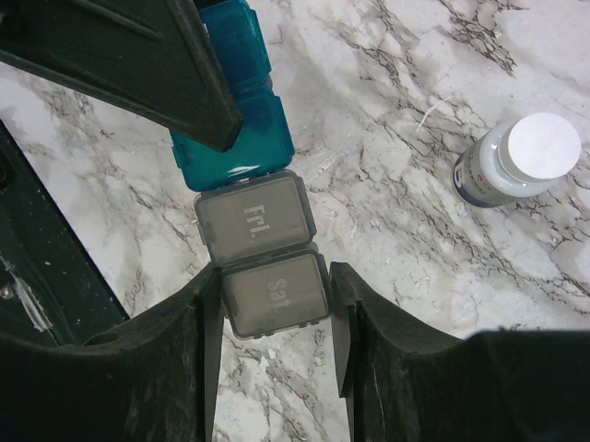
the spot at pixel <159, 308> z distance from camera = 95 mm.
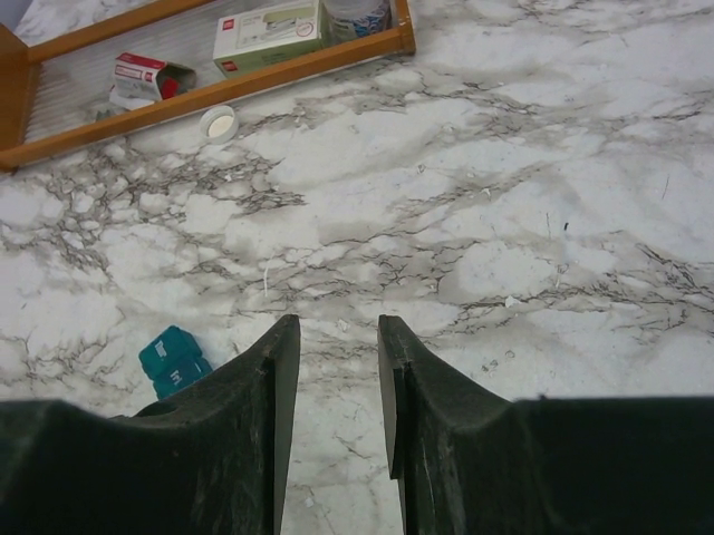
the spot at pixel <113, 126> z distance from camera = 454 mm.
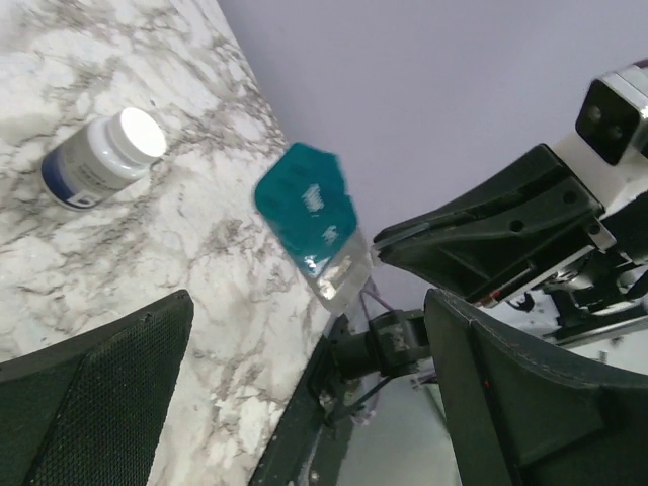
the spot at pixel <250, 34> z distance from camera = 762 mm.
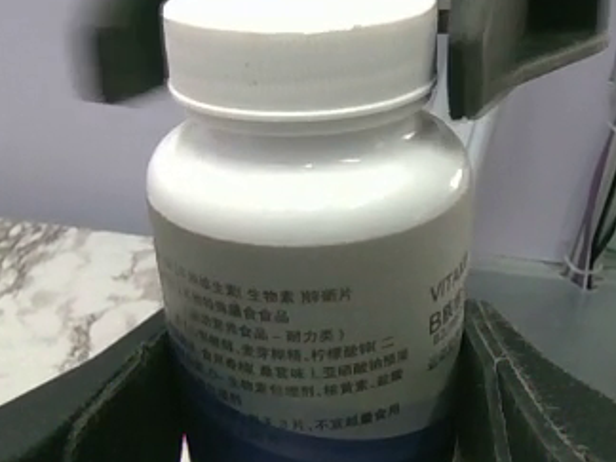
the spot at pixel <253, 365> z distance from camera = 109 mm.
